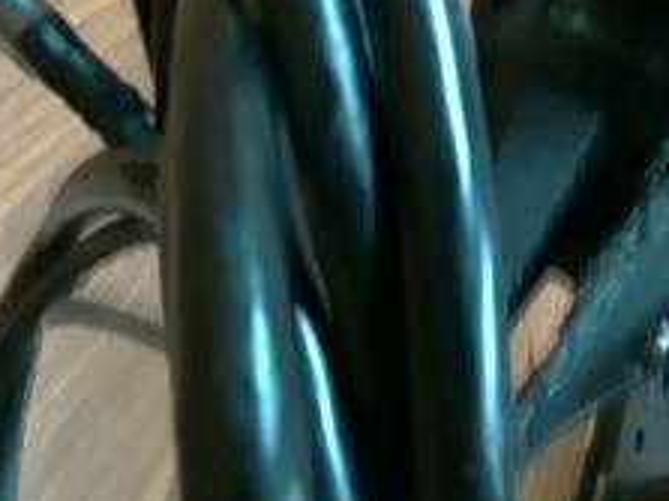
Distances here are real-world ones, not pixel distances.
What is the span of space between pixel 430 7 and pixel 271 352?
0.088 feet

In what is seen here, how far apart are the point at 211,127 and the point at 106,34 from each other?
0.431 metres

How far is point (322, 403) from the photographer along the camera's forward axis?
0.068 meters

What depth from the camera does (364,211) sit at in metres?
0.069

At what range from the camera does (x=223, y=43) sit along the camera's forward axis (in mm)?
69

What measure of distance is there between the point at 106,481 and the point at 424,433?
338mm

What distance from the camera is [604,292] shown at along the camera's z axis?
0.179 metres

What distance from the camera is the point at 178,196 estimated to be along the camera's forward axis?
0.065m

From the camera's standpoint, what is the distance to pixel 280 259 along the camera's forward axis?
0.216 feet

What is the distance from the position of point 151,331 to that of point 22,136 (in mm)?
100

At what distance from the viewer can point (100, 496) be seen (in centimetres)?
38.2

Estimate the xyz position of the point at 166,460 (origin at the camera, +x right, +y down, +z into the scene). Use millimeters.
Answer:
(-66, 83, 404)

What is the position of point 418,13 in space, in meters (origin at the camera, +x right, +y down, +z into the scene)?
(0.006, -0.017, 0.068)

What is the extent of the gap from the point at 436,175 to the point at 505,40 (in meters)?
0.136

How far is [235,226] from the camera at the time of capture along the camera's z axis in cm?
6.4

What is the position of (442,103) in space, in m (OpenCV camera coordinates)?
(0.008, -0.010, 0.068)

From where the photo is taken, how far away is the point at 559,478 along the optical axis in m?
0.532
